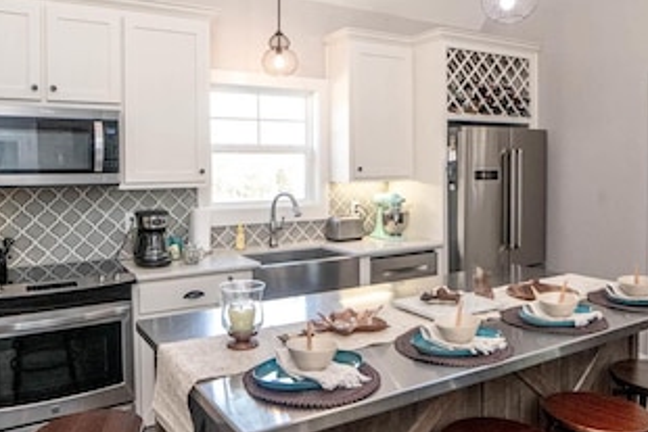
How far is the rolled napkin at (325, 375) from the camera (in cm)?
146.3
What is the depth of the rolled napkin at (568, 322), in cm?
193.5
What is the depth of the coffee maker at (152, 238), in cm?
338.5
